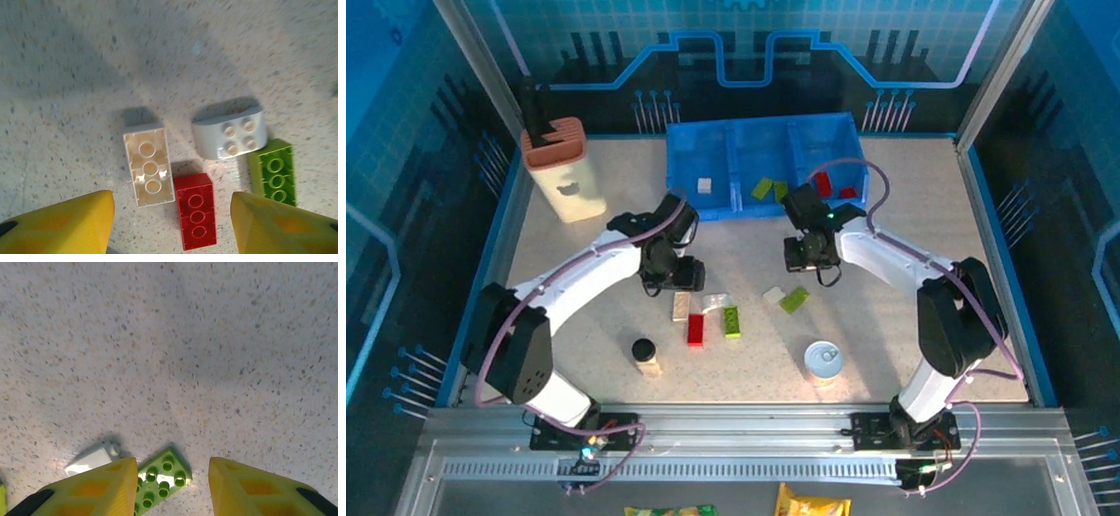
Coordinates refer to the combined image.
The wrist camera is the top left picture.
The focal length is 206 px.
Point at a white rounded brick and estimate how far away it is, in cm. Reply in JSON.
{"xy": [229, 137], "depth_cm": 16.1}
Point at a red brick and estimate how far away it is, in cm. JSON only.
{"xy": [196, 217], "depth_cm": 18.0}
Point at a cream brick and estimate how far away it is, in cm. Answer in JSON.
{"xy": [149, 168], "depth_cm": 16.0}
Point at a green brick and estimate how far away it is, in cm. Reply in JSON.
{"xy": [274, 171], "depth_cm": 17.4}
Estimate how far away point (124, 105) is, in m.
0.166
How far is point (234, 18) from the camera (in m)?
0.160
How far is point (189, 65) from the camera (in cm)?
16.5
